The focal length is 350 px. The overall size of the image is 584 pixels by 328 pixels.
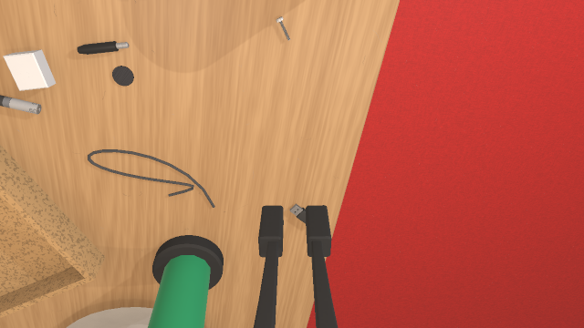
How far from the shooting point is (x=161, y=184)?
0.410 metres

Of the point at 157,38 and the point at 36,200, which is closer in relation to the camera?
the point at 157,38

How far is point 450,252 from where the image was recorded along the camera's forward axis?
1420mm

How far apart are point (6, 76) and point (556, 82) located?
4.528ft

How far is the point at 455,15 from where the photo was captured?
38.43 inches

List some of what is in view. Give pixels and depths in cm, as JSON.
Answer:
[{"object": "block", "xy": [29, 70], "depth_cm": 31.9}, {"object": "coin", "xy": [122, 76], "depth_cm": 34.5}, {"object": "battery", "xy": [20, 105], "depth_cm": 33.9}, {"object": "bolt", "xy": [283, 27], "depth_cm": 34.0}, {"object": "plug", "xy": [101, 47], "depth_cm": 32.5}]

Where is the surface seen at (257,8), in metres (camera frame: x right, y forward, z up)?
(-0.033, 0.333, 0.150)

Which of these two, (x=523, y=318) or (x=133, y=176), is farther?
(x=523, y=318)

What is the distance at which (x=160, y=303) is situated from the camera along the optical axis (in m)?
0.375

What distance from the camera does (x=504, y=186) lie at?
1289 millimetres

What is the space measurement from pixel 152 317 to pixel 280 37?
321mm

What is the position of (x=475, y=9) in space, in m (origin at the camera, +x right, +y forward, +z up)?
(0.518, 0.975, 0.436)

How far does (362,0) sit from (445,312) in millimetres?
1652

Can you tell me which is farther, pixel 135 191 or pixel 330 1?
pixel 135 191

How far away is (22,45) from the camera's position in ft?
1.062

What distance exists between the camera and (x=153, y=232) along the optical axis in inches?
17.34

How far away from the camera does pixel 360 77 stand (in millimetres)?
378

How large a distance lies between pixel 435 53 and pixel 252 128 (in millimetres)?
835
